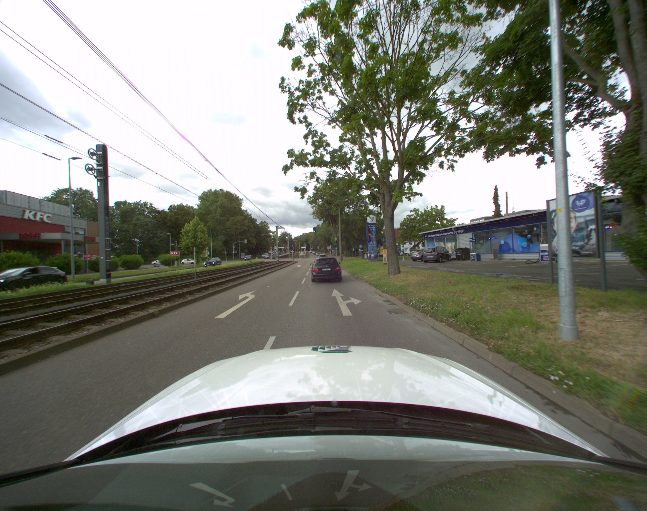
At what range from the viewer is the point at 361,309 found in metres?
6.76

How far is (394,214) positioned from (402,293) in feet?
19.5

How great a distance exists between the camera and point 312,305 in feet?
24.9

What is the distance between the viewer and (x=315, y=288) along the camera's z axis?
458 inches

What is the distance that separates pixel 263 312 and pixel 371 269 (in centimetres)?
1255

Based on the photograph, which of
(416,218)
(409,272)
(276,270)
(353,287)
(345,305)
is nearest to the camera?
(345,305)

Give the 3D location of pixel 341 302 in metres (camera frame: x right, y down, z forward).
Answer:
(0.44, 1.58, 8.07)

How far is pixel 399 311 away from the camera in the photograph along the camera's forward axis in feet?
21.9

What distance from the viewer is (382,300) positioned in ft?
26.6

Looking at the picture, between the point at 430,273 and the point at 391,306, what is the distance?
529 centimetres

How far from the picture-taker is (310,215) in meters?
42.0

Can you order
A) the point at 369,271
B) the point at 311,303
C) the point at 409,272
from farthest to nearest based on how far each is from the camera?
the point at 369,271 → the point at 409,272 → the point at 311,303

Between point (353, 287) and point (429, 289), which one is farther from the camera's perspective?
point (353, 287)

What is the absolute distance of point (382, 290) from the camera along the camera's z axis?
9.34m

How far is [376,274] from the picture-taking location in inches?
589

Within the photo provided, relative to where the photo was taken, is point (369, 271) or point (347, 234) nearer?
point (369, 271)

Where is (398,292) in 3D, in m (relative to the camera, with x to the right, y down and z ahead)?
(2.46, 1.31, 8.43)

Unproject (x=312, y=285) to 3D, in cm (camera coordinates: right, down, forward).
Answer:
(-78, 160, 1239)

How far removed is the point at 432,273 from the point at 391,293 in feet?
12.4

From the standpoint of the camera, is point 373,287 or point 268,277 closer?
point 373,287

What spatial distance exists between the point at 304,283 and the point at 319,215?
28.9m

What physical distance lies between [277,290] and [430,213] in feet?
135

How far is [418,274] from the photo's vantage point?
39.2 feet
